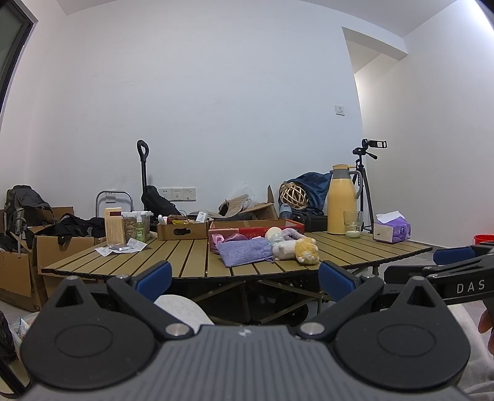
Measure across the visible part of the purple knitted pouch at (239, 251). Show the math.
True size ≈ 14.3 cm
Opposite edges: (220, 255), (271, 247)
Size in pixels = √((271 - 220)² + (255 - 247)²) = 52 px
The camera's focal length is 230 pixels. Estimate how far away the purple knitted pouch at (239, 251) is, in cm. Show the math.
Depth = focal length × true size / size in pixels = 230 × 14.3 / 52 = 63.2 cm
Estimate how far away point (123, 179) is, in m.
1.475
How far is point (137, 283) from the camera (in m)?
0.101
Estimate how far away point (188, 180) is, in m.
1.555
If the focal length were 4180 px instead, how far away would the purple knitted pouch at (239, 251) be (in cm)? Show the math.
Depth = focal length × true size / size in pixels = 4180 × 14.3 / 52 = 1149.5 cm
